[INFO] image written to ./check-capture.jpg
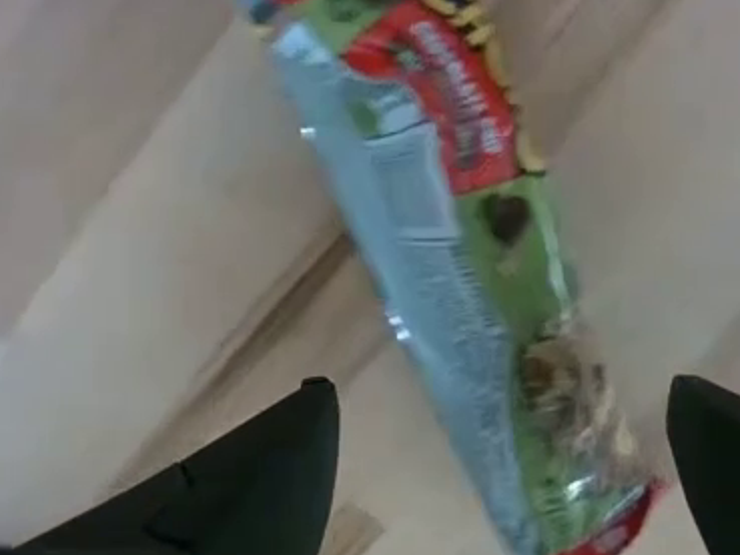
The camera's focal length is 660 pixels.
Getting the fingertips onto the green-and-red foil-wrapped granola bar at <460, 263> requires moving 1.0 cm to the left, 2.4 cm up and 0.5 cm forward.
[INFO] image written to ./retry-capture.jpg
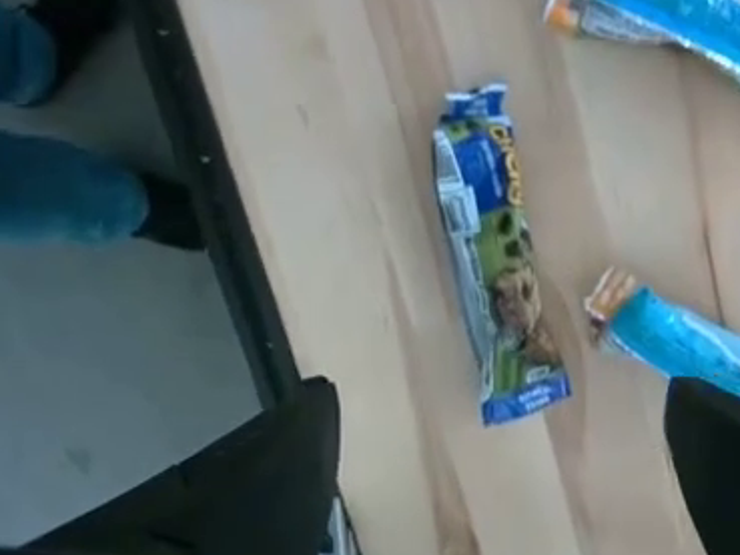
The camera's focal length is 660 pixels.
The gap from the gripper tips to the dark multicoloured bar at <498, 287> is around 14.2 cm.
